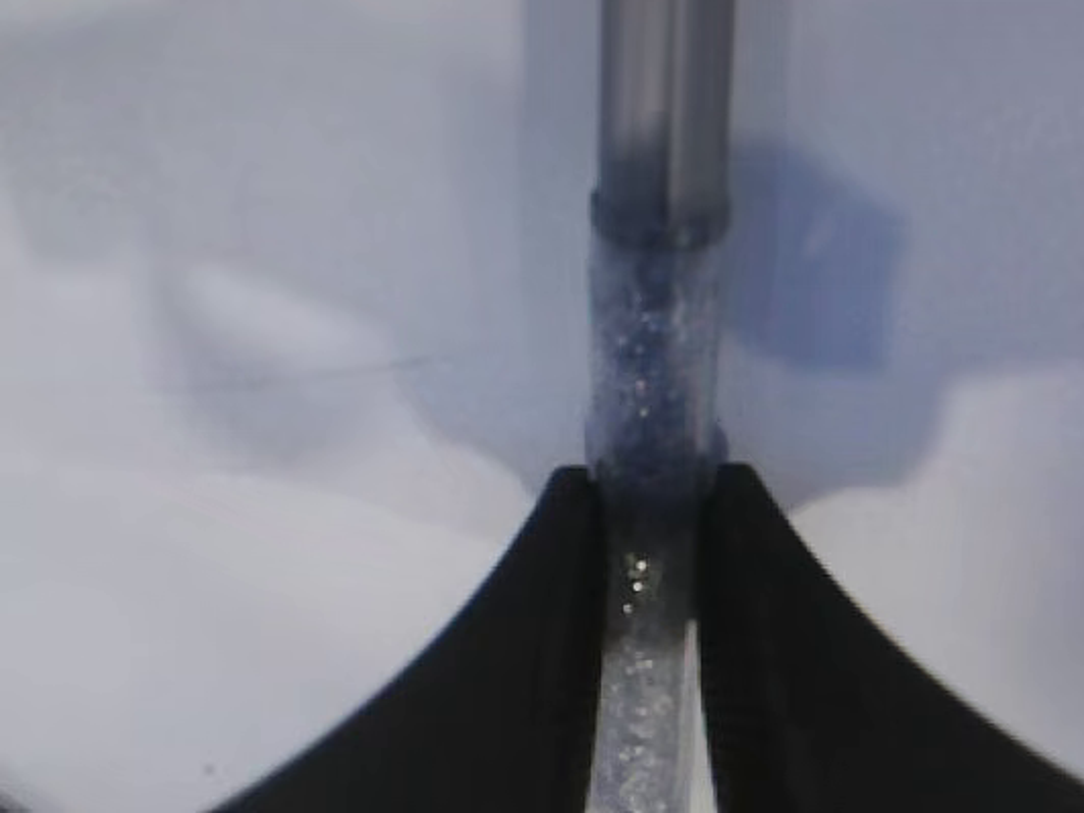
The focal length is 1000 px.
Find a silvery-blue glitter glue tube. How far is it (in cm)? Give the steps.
Position in the image: (657, 347)
Edges: (591, 338), (717, 342)
Apparent span = √((717 - 591)² + (342 - 338)²) = 126 px
True span ≈ 1.4 cm
Depth = focal length · true span / apparent span = 1000 · 1.4 / 126 = 11.1 cm
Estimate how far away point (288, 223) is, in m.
0.12
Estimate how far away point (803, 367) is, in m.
0.12
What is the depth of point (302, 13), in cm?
10.3
